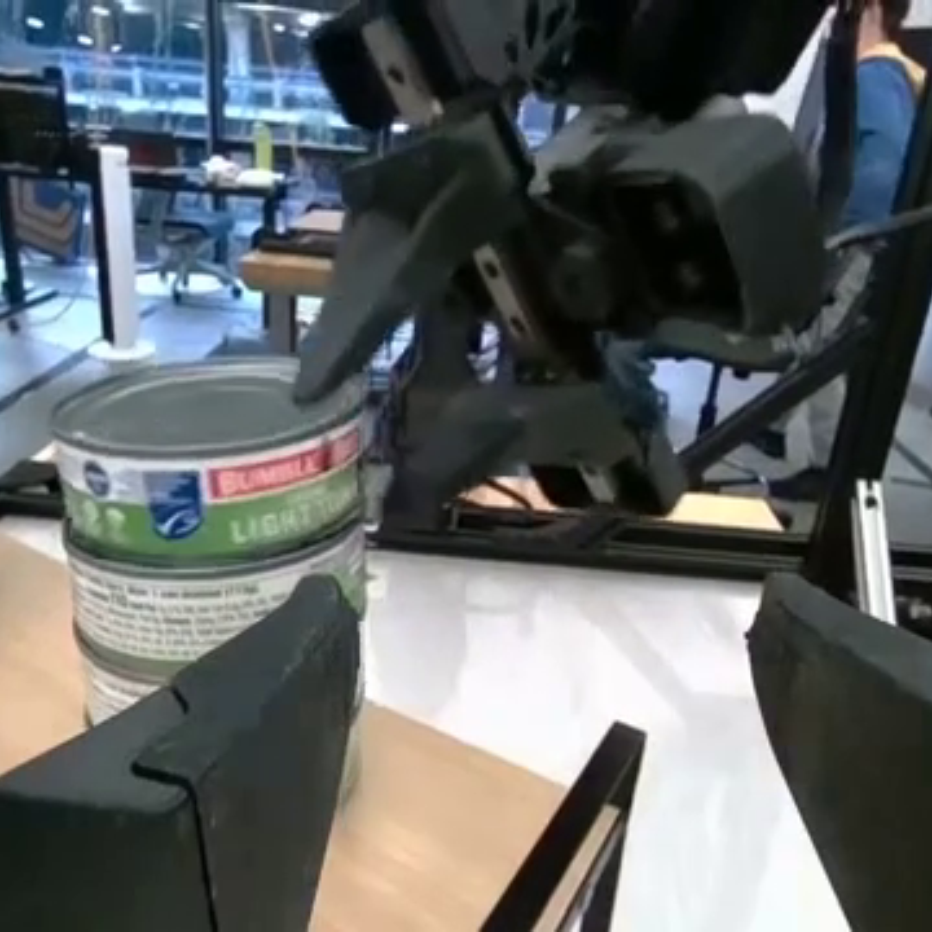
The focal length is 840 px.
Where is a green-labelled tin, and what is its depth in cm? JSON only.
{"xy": [210, 469], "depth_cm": 19.8}
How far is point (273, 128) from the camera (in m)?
4.162
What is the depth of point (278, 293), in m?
1.897
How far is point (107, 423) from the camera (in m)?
0.207
